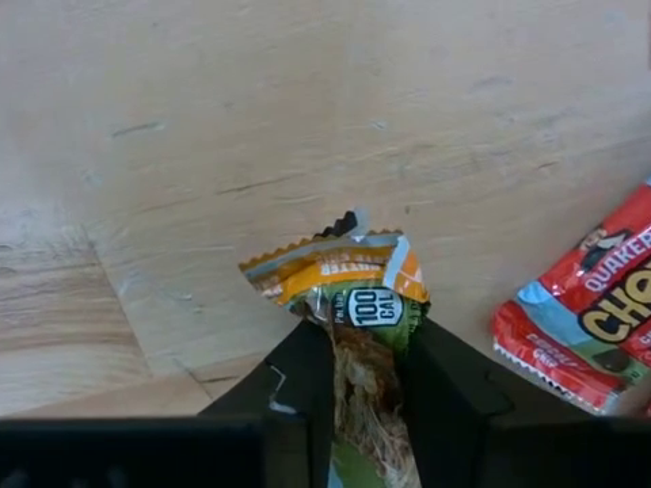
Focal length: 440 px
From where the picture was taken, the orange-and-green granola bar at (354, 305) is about 0.09 metres away.
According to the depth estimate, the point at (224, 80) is 0.09 metres from the camera.
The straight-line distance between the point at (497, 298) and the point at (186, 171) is 0.08 metres.
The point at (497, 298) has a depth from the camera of 0.11 metres.
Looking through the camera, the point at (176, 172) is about 0.09 metres away.
